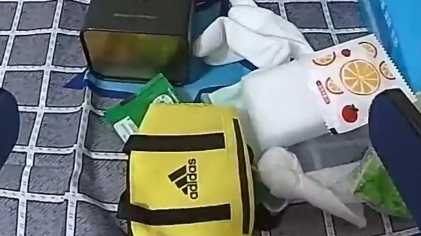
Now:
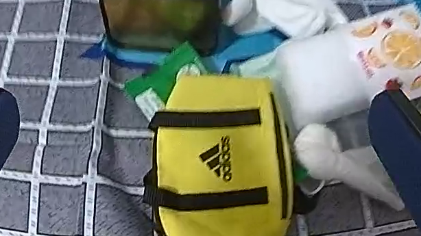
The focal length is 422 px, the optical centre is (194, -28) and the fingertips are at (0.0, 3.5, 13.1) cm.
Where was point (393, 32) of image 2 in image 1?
[351, 61]
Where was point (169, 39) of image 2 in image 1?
[145, 70]
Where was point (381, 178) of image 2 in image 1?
[343, 198]
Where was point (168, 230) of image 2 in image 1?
out of view
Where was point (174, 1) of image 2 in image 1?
[149, 36]
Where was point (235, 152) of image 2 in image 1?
[201, 173]
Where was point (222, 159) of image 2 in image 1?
[189, 179]
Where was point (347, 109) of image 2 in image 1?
[307, 134]
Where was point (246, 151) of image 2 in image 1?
[211, 172]
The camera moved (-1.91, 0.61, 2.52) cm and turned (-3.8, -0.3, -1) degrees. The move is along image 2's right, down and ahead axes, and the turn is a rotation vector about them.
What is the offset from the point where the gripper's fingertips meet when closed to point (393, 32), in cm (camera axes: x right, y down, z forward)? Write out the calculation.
In image 1: (351, 61)
Lens distortion: too large to triangulate
Estimated depth: about 24.6 cm
Right of the camera: about 12.6 cm
Down from the camera: about 3.9 cm
From the fingertips = (right, down, depth) - fingertips = (12.6, 3.9, 24.6) - (0.0, 3.5, 13.1) = (12.6, 0.4, 11.5) cm
Between the fingers? no
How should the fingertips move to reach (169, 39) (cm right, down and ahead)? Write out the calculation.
In image 1: (145, 70)
Lens distortion: small
With the camera's turn undone = (145, 70) rotated by (3.8, 0.3, 1) degrees = (146, 40)
Parallax in x = 146 - 169 = -23 px
Pixels from centre = 146 - 194 = -48 px
Depth = (focal length * move right - pixels from centre * move ahead) / parallax = (422 * (-1.91) - (-48) * 2.52) / (-23) = (-806.02 - (-120.96)) / (-23) = -685.06 / (-23) = 29.8 cm
Right of the camera = (x - centre x) * depth / focal length = (169 - 194) * 29.8 / 422 = -1.8 cm
Down from the camera = (y - centre y) * depth / focal length = (39 - (-28)) * 29.8 / 422 = 4.7 cm
From the fingertips = (right, down, depth) - fingertips = (-1.8, 4.7, 29.8) - (0.0, 3.5, 13.1) = (-1.8, 1.2, 16.7) cm
Between the fingers? no
